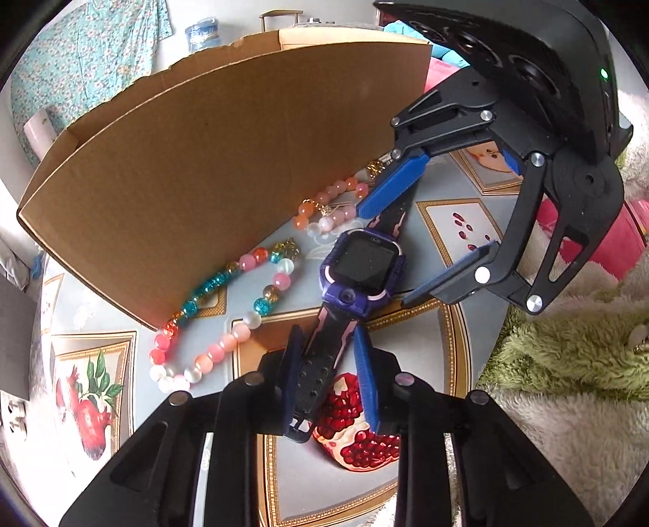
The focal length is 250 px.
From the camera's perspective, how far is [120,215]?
44 millimetres
